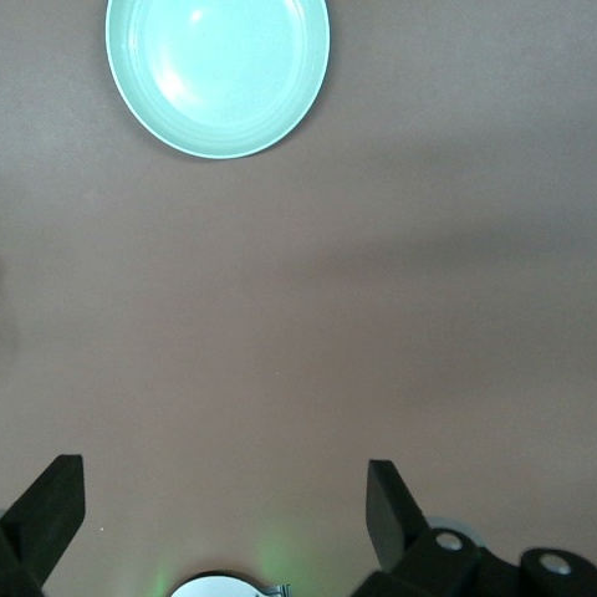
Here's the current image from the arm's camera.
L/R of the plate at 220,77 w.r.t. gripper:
left
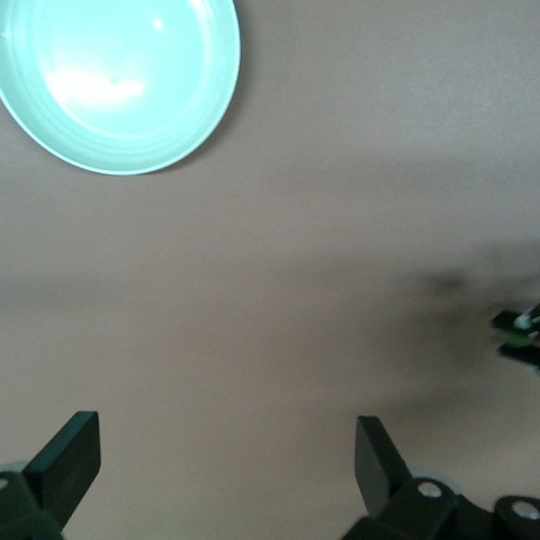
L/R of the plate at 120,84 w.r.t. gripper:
left
